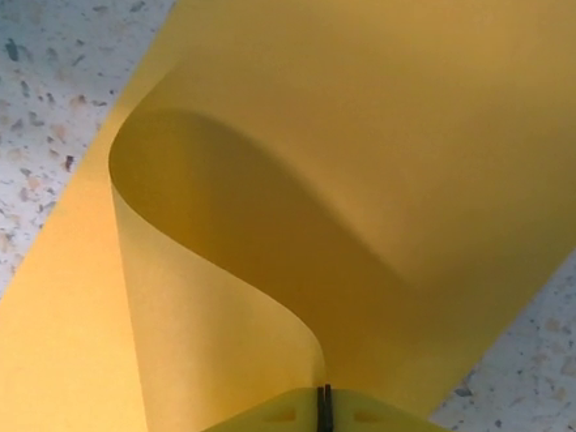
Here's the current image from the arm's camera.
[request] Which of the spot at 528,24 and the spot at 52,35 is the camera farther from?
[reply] spot at 52,35
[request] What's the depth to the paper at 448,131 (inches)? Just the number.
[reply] 4.0
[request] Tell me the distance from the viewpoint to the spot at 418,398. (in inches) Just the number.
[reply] 4.3
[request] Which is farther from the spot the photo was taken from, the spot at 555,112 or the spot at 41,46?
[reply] spot at 41,46
